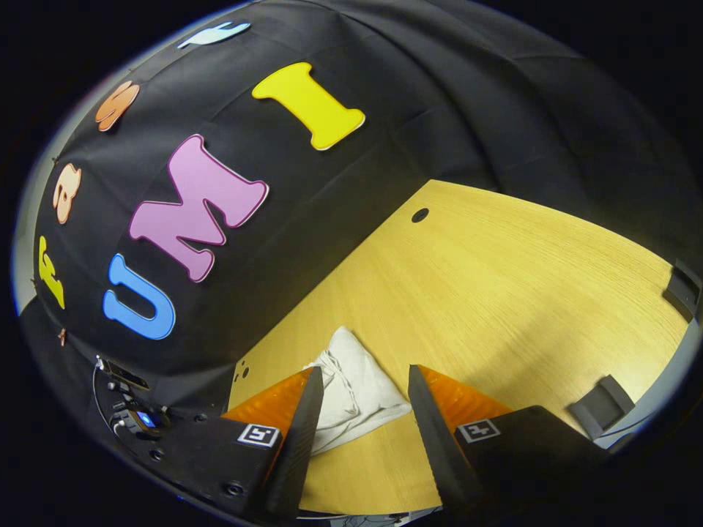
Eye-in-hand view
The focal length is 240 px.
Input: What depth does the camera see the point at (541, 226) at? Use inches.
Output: 11.7 inches
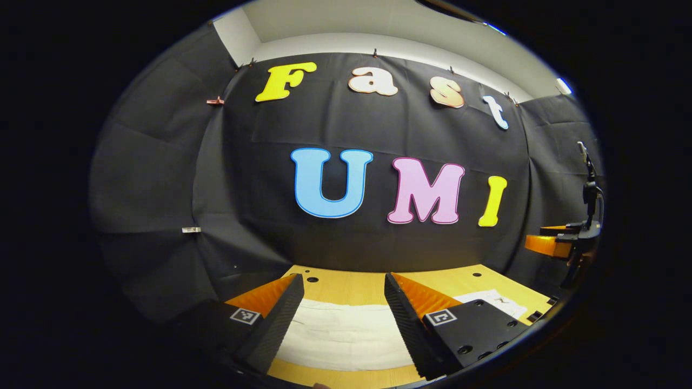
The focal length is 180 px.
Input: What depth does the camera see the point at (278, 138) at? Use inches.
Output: 26.2 inches
